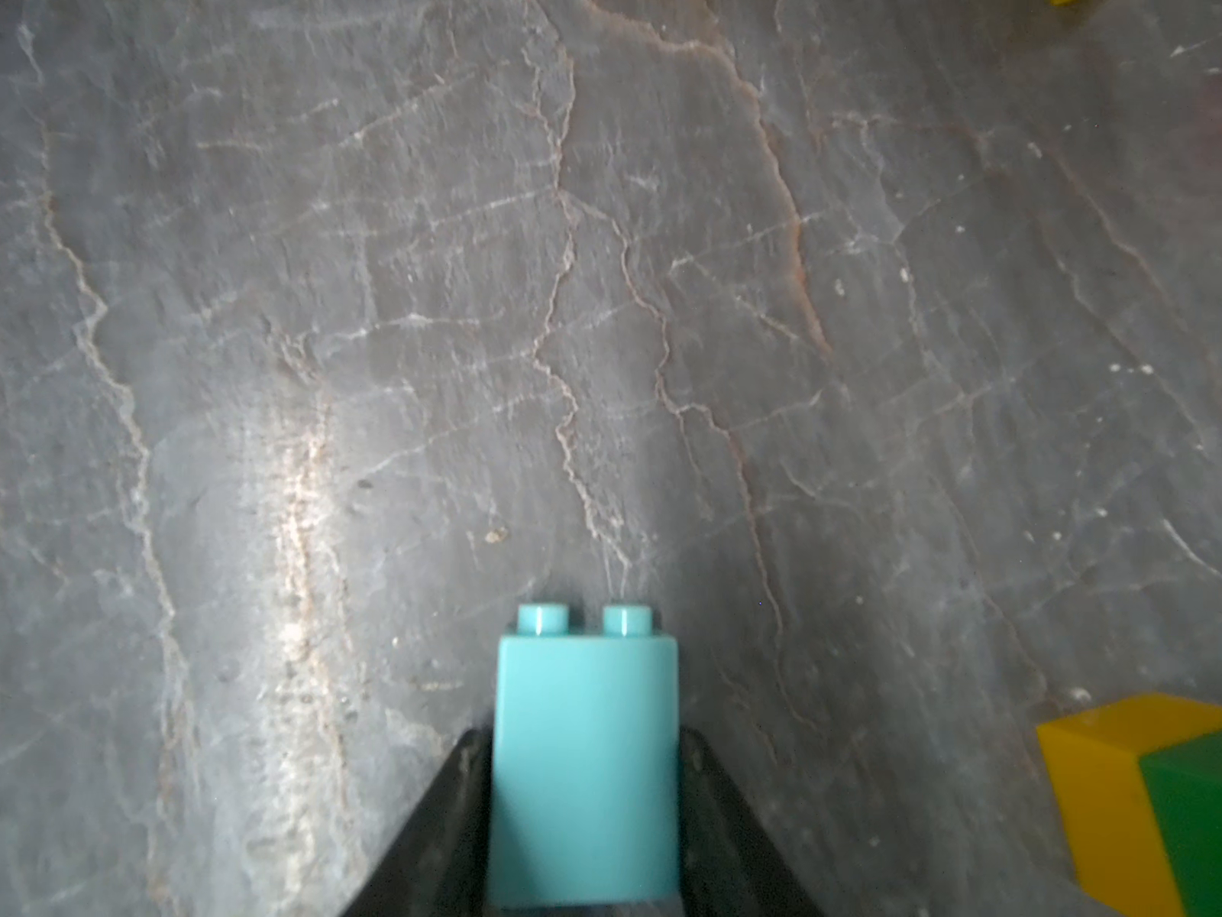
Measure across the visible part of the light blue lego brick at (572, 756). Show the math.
Physical size ≈ 3.1 cm
Endpoints: (493, 756), (677, 756)
Apparent size = 677 - 493 = 184 px
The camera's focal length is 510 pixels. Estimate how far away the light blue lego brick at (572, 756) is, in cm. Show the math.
Distance from the camera = focal length · physical size / apparent size = 510 · 3.1 / 184 = 8.6 cm
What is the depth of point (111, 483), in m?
0.10
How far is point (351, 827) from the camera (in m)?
0.09
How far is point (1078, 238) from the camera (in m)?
0.14
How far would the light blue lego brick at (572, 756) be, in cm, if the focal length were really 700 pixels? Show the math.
Distance from the camera = focal length · physical size / apparent size = 700 · 3.1 / 184 = 11.8 cm
